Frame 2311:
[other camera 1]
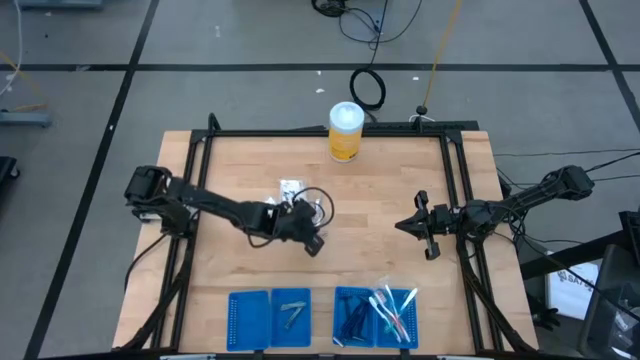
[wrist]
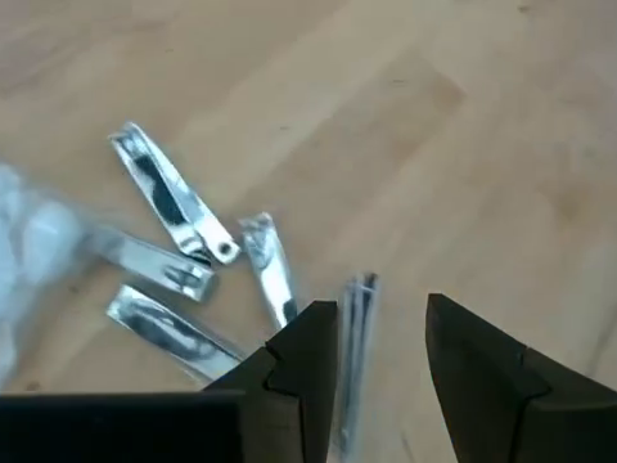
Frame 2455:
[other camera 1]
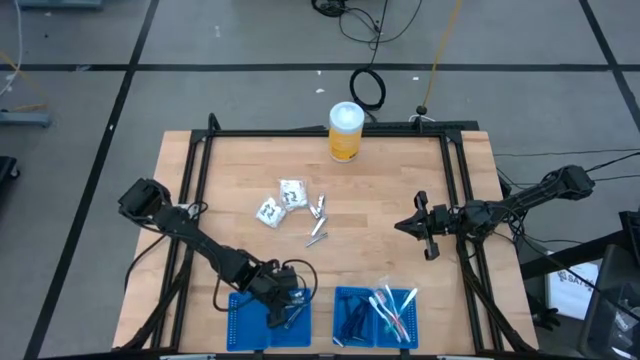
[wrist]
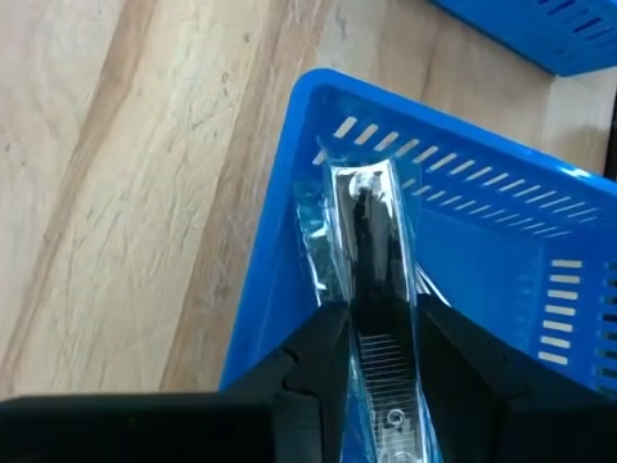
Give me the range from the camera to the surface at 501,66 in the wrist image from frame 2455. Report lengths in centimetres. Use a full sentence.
The surface at 501,66 in the wrist image from frame 2455 is at a depth of 19.5 centimetres.
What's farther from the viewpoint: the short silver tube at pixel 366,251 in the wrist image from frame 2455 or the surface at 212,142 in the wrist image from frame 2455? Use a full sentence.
Comparing the short silver tube at pixel 366,251 in the wrist image from frame 2455 with the surface at 212,142 in the wrist image from frame 2455, the object at greater depth is the surface at 212,142 in the wrist image from frame 2455.
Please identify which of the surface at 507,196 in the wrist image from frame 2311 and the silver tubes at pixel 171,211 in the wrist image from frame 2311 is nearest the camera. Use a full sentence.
Of the surface at 507,196 in the wrist image from frame 2311 and the silver tubes at pixel 171,211 in the wrist image from frame 2311, the lower depth value goes to the silver tubes at pixel 171,211 in the wrist image from frame 2311.
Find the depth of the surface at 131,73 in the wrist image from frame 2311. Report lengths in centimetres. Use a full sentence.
Relative to the camera, the surface at 131,73 in the wrist image from frame 2311 sits at a depth of 22.4 centimetres.
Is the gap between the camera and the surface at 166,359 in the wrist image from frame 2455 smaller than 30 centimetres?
yes
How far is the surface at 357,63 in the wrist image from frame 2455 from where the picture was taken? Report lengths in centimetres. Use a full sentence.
The distance from the camera to the surface at 357,63 in the wrist image from frame 2455 is 17.6 centimetres.
